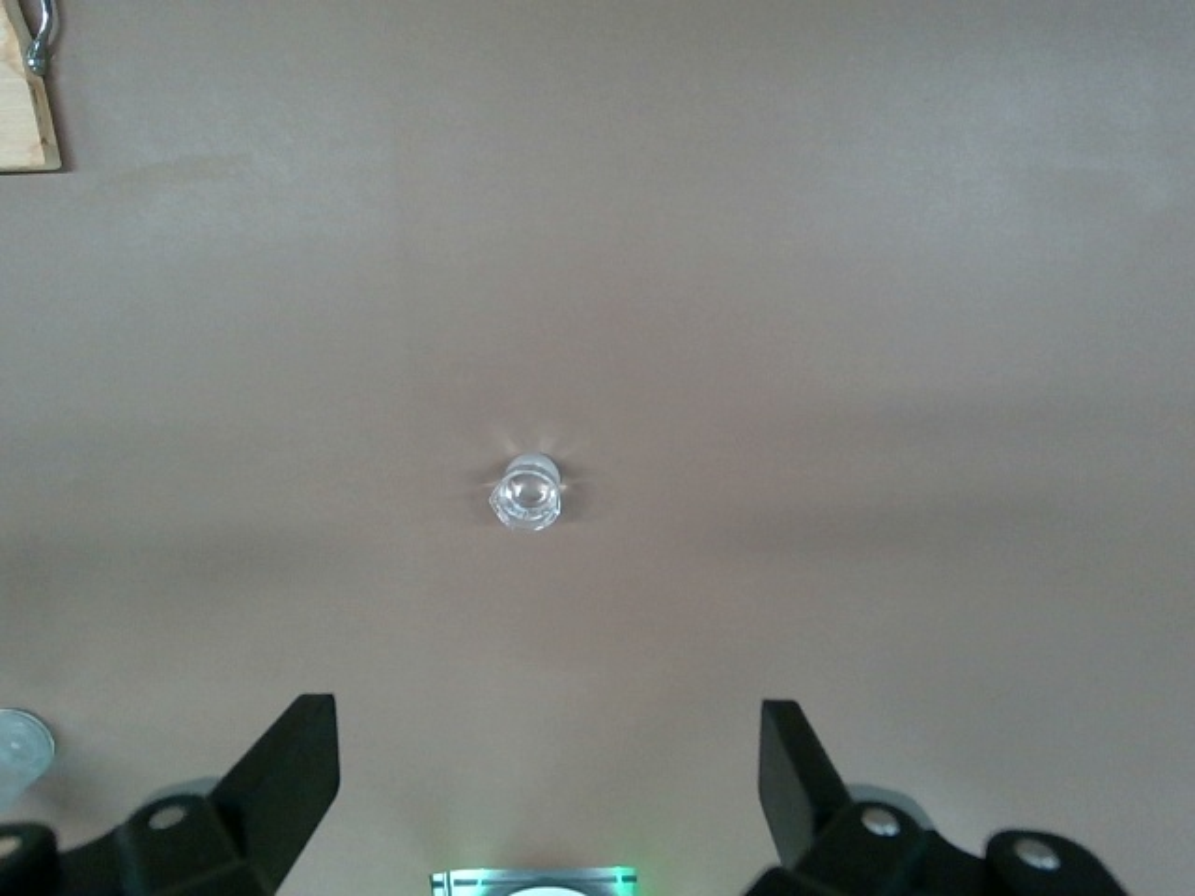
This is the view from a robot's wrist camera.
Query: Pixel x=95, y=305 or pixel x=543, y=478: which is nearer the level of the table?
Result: pixel x=95, y=305
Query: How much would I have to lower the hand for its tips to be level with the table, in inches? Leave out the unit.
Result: 16.4
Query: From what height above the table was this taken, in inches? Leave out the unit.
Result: 22.1
